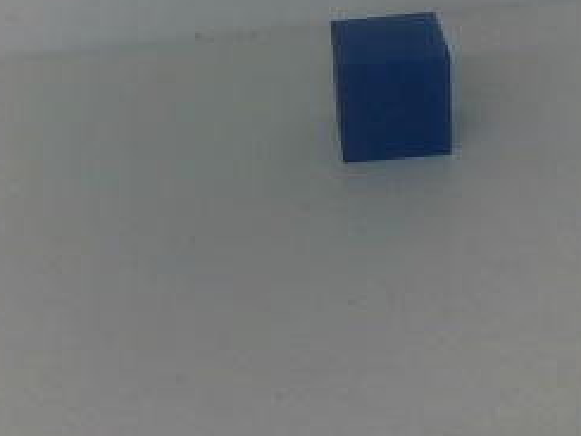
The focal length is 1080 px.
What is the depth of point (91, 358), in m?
0.418
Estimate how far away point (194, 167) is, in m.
0.531
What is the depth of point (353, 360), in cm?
39.9
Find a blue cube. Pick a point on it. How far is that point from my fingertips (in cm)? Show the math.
Where the fingertips would meet: pixel (279, 396), depth ≈ 11.9 cm
Blue cube: pixel (391, 89), depth ≈ 49.1 cm
Ahead = object depth − fingertip depth = 49.1 − 11.9 = 37.2 cm
Right of the fingertips ≈ 6.3 cm
Down from the fingertips ≈ -5.0 cm
Total distance = √(ahead² + right² + down²) = √(37.2² + 6.3² + (-5.0)²) = 38.1 cm
